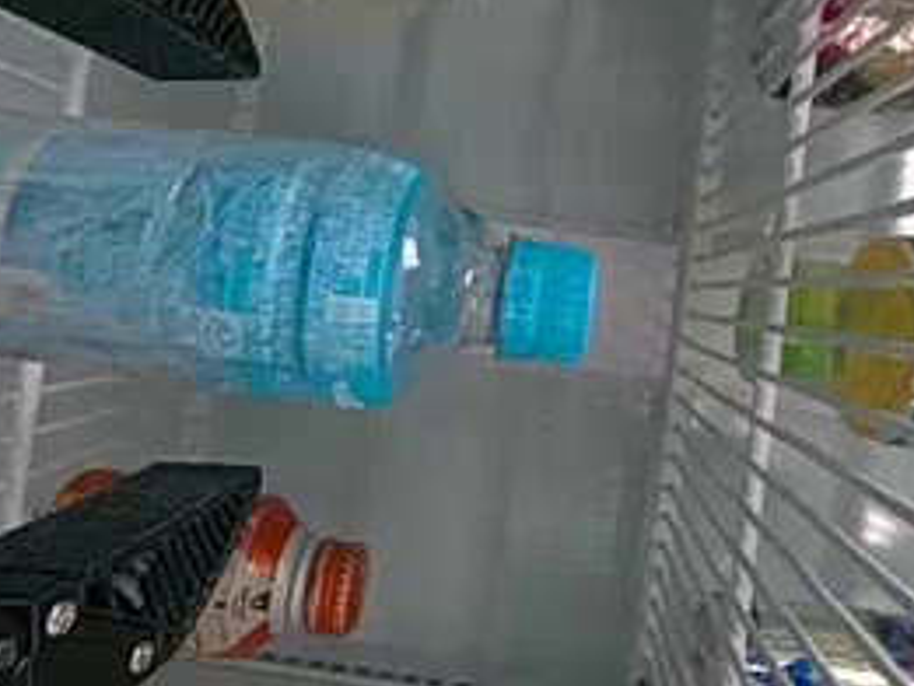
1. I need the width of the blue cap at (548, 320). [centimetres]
2.3 centimetres.
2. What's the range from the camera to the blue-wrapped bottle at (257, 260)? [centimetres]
16.8 centimetres.
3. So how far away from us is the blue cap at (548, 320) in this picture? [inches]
7.5 inches.
